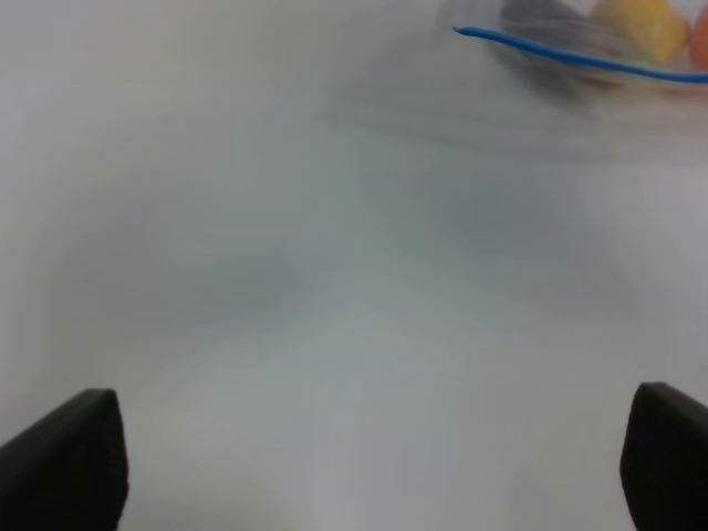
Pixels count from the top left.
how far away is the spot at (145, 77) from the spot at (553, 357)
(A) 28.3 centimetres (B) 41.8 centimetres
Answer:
(A)
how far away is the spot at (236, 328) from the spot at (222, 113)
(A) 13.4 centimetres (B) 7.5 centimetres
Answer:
(A)
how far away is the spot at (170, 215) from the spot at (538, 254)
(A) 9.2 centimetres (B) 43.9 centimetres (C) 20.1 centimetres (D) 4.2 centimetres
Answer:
(C)
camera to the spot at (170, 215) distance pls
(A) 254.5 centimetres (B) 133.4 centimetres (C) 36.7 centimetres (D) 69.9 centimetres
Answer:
(C)
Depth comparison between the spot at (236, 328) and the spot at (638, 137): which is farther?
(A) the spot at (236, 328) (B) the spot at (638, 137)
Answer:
(B)
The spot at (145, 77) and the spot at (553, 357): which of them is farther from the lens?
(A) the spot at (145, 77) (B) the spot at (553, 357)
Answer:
(A)
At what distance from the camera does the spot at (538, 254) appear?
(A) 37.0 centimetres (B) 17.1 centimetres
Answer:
(A)
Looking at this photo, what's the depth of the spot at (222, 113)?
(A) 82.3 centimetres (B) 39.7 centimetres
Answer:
(B)
